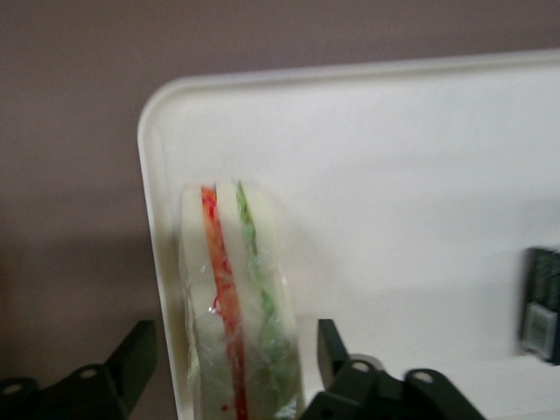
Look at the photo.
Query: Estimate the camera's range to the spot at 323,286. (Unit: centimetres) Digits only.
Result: 22.4
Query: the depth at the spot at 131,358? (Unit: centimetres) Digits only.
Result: 12.0
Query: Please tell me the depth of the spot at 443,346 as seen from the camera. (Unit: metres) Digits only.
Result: 0.235
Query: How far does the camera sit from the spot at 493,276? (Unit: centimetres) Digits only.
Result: 23.0
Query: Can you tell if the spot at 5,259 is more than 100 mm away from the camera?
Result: Yes.
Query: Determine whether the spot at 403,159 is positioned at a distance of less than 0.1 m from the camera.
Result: No.
